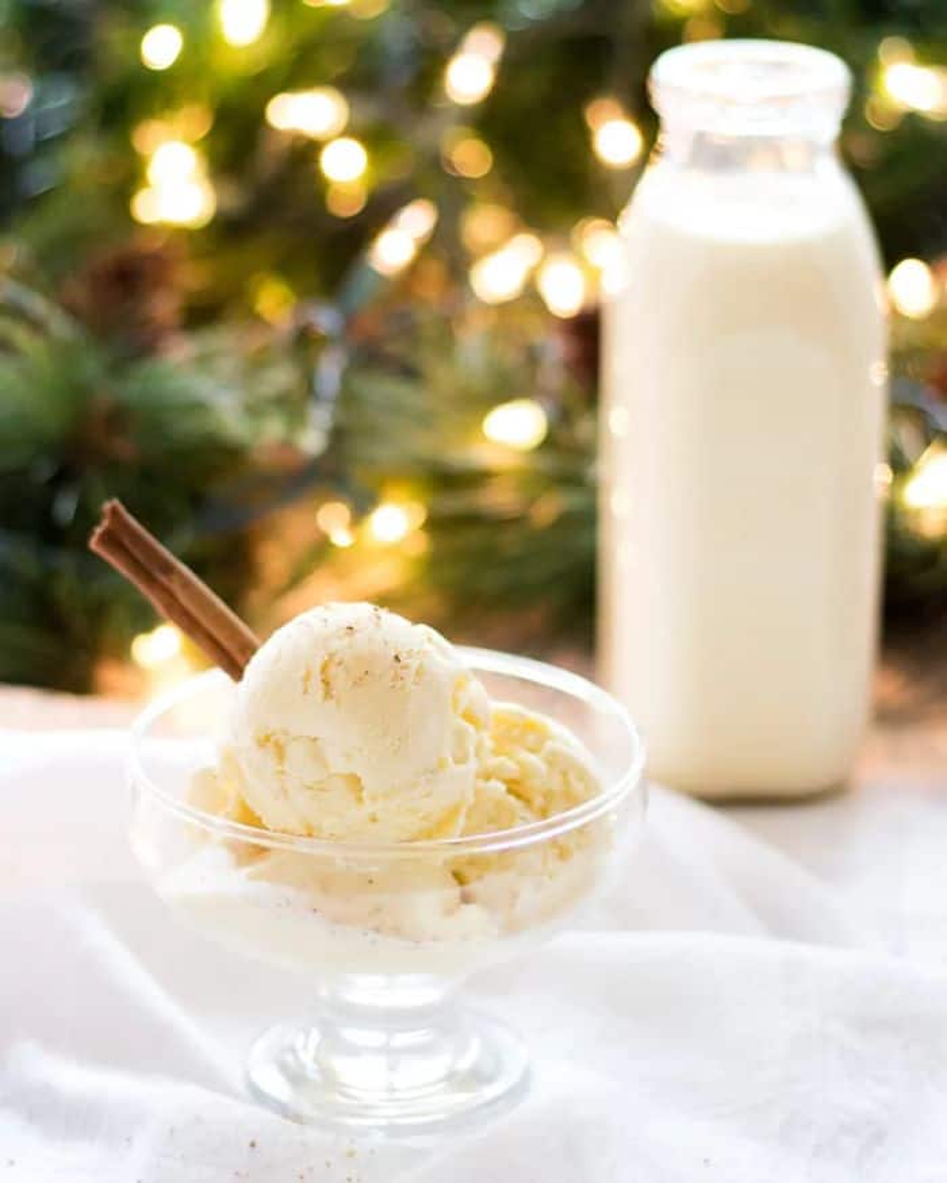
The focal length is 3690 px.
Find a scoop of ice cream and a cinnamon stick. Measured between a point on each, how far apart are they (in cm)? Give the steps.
Scoop of ice cream: pixel (359, 729), depth ~ 74.7 cm
Cinnamon stick: pixel (173, 588), depth ~ 81.1 cm
Difference across the image ~ 5.1 cm
Depth difference = 81.1 - 74.7 = 6.4 cm
Total distance = sqrt(difference across the image**2 + depth difference**2) = sqrt(5.1**2 + 6.4**2) = 8.2 cm
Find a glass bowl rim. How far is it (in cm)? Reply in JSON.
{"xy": [426, 844], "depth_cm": 74.1}
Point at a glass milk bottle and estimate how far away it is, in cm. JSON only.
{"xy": [746, 430], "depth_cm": 93.9}
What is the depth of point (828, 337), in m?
0.93
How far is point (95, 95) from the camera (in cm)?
121.4
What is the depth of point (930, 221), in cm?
120.4
